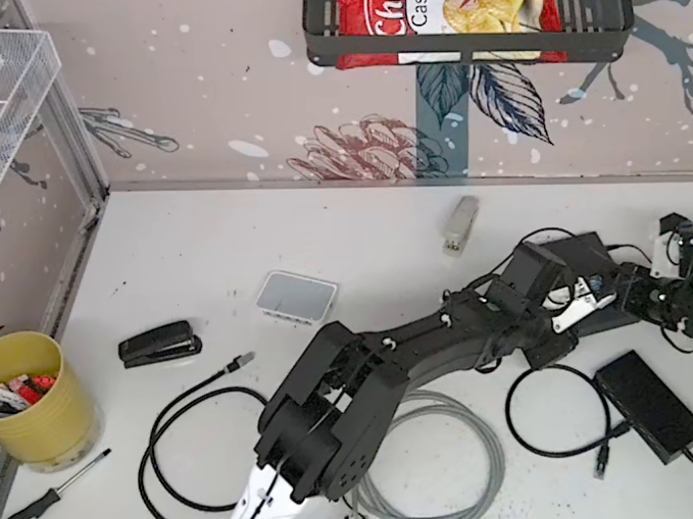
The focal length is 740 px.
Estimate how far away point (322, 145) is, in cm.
122.8
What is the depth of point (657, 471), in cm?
91.6
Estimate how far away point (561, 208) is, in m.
1.201
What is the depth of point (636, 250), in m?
1.124
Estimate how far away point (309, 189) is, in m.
1.269
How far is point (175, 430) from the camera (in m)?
0.961
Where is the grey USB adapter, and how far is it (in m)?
(462, 214), 1.147 m
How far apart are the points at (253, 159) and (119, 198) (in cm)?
23.2
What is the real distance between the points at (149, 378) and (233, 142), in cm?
41.5
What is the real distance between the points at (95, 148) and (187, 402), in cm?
49.3
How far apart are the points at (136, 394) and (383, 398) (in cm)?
51.7
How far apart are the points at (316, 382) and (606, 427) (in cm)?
46.6
